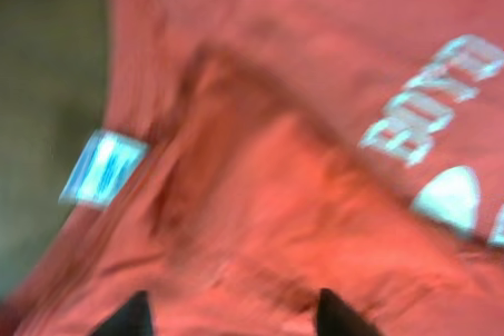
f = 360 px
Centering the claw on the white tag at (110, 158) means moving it 0.065 m to the left and 0.000 m up.
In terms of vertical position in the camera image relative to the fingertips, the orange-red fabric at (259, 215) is further up.
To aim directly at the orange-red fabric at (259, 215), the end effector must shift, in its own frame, down.
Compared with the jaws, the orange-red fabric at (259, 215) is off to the right.
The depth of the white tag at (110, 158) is 0.188 m.
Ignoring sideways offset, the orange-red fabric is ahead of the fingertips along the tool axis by 0.109 m.
